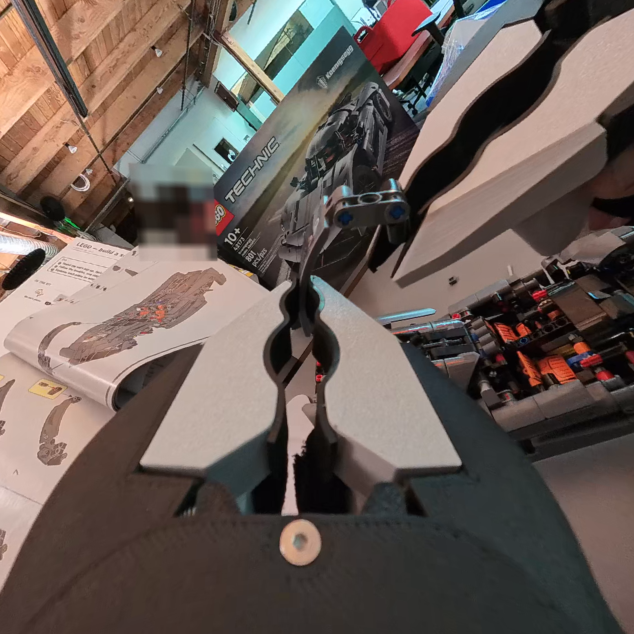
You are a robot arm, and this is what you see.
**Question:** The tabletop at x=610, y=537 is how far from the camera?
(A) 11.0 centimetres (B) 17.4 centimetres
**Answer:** B

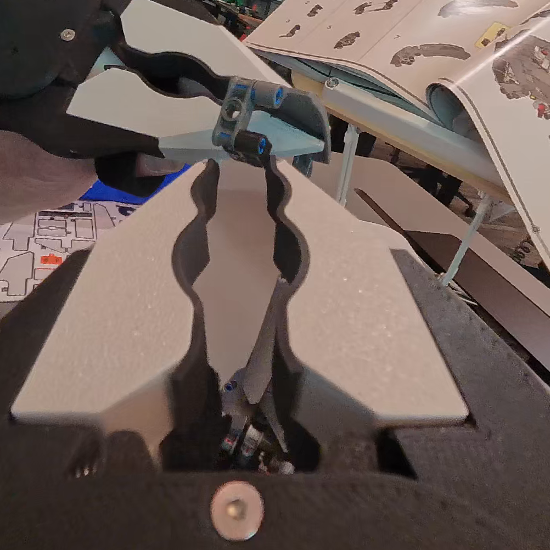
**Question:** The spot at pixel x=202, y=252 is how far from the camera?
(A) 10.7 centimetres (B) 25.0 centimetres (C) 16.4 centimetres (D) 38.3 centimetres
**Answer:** A

